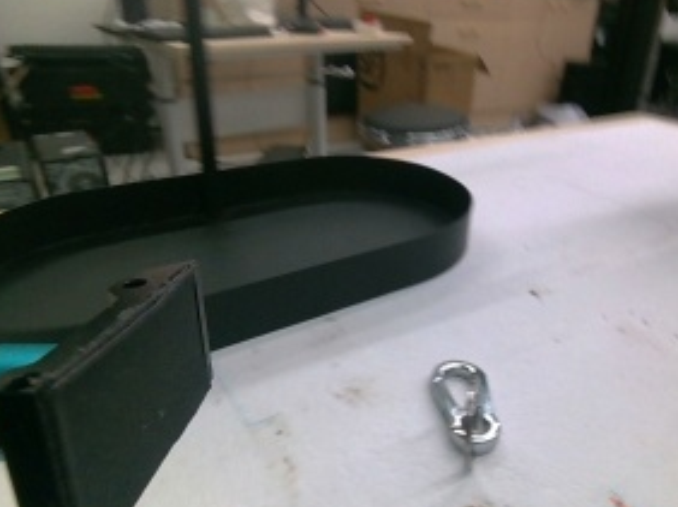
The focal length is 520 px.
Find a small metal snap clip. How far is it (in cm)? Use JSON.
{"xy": [465, 407], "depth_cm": 20.8}
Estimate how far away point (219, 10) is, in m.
1.71
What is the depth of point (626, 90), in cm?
144.7
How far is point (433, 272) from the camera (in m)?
0.30
